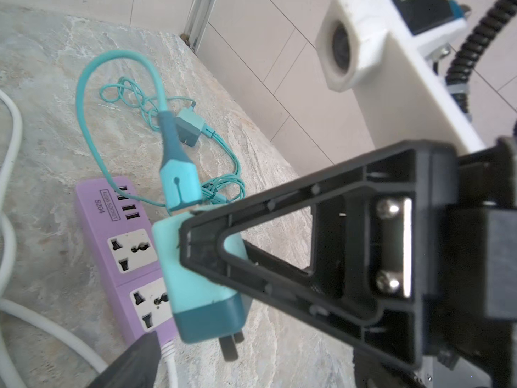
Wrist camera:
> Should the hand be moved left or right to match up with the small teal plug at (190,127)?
Left
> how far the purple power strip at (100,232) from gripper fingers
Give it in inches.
7.3in
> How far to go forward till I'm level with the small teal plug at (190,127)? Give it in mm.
317mm
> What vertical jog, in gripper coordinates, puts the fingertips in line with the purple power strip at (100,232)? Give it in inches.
1.0in down
